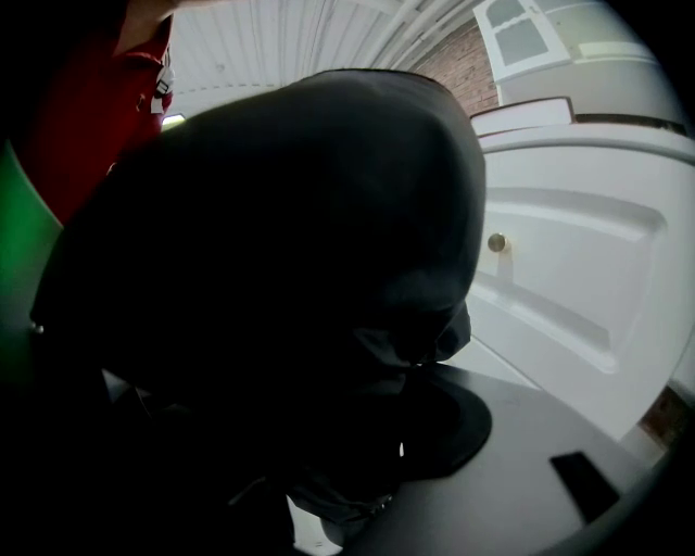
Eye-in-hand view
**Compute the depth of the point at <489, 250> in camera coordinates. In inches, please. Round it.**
26 in.

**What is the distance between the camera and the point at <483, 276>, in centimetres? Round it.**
69 cm.

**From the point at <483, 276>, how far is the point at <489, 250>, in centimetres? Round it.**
13 cm.

